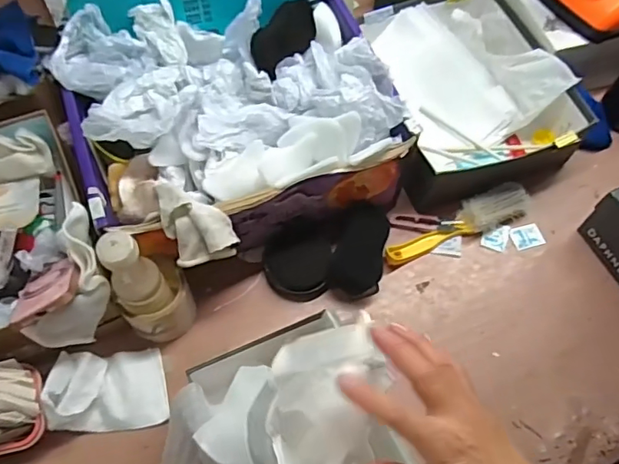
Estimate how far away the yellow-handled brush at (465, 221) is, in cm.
74.6
